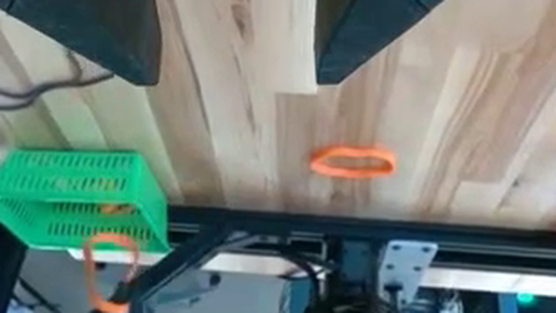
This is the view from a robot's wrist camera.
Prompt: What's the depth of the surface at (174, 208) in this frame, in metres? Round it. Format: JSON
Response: {"estimate_m": 0.61}

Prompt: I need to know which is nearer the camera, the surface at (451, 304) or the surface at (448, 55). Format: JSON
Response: {"estimate": "surface at (448, 55)"}

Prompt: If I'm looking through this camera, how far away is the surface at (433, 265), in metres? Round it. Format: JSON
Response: {"estimate_m": 0.65}

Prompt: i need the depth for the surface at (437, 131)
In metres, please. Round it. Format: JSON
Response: {"estimate_m": 0.46}

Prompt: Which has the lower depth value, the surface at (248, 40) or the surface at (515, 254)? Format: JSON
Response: {"estimate": "surface at (248, 40)"}

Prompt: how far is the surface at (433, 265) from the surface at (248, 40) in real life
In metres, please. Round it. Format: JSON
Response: {"estimate_m": 0.38}

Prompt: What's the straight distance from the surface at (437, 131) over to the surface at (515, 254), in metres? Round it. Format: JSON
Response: {"estimate_m": 0.22}

